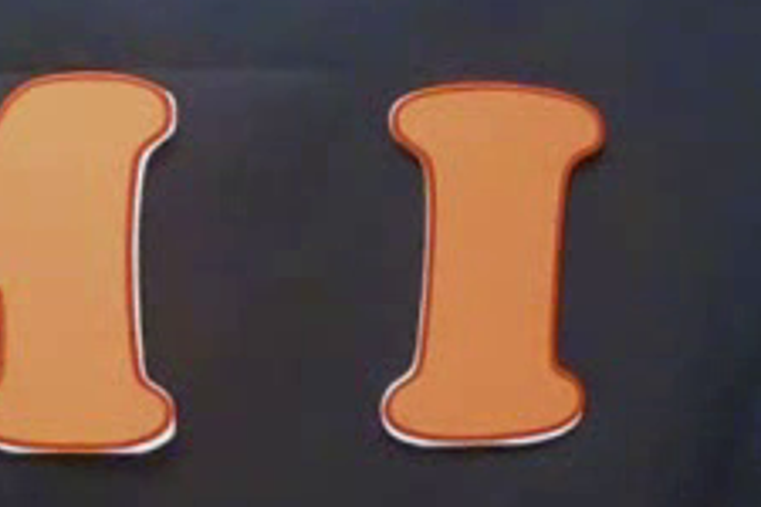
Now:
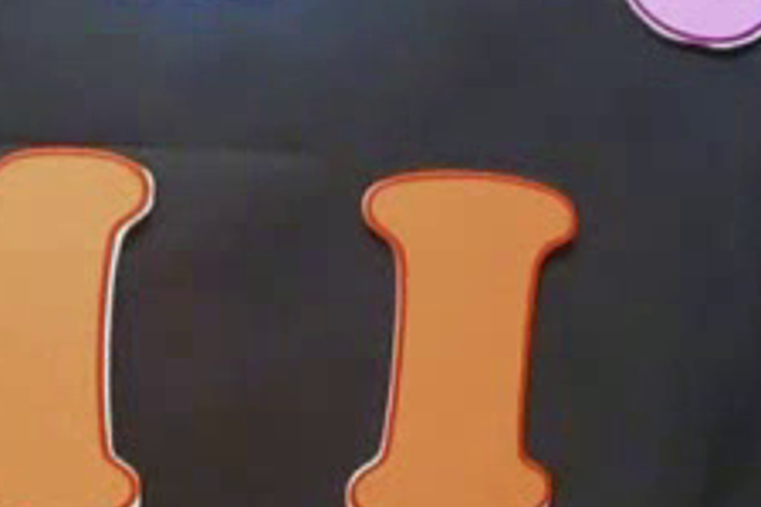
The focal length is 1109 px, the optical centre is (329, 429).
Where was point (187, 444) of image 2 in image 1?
[220, 364]
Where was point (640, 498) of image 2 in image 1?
[674, 405]
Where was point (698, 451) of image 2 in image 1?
[730, 364]
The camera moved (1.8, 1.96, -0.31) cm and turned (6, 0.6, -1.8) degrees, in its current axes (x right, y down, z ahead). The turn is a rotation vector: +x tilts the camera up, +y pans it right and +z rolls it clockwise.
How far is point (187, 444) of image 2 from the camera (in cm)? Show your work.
In image 1: (220, 364)
Lens distortion: too large to triangulate
Depth by eye ≈ 81.4 cm
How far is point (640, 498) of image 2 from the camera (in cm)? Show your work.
In image 1: (674, 405)
Lens distortion: too large to triangulate
Depth by eye ≈ 85.1 cm
